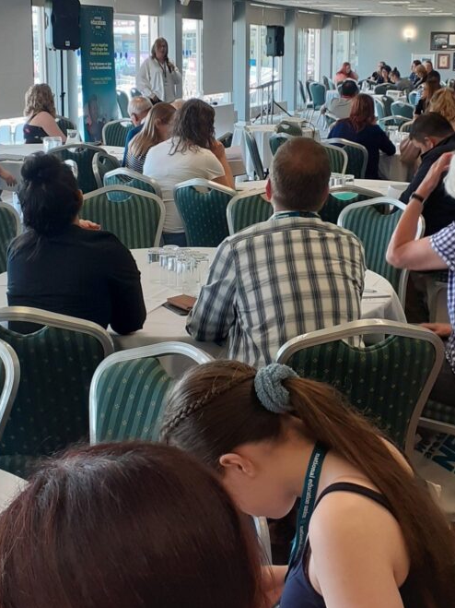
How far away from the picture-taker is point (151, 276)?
3782mm

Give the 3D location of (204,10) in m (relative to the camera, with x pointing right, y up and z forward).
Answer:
(-0.50, 6.19, 20.03)

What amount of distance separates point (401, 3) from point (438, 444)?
21.2 metres

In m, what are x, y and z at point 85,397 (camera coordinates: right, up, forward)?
(-0.39, -0.26, 2.69)

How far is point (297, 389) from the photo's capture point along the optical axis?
1506mm

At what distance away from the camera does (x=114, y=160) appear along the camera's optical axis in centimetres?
711

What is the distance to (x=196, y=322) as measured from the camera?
9.44ft

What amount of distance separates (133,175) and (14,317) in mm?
2846

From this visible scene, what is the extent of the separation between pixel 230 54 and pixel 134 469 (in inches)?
826

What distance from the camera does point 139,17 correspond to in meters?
18.2

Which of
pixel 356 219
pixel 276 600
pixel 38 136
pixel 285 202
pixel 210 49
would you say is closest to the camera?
pixel 276 600

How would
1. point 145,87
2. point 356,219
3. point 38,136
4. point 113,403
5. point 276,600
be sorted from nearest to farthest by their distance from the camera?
1. point 276,600
2. point 113,403
3. point 356,219
4. point 38,136
5. point 145,87

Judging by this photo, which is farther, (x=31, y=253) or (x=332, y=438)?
(x=31, y=253)

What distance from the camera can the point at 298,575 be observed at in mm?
1503

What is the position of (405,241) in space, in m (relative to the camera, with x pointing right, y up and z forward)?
(0.71, 0.25, 3.79)

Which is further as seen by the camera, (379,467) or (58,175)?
(58,175)

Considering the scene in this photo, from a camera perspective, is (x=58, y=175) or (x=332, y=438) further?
(x=58, y=175)

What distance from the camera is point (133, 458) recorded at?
89cm

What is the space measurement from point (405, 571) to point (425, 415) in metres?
1.86

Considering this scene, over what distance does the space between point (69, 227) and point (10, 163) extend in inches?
206

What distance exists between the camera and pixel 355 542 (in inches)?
53.4

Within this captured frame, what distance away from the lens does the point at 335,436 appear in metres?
1.47

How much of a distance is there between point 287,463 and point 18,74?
13091mm
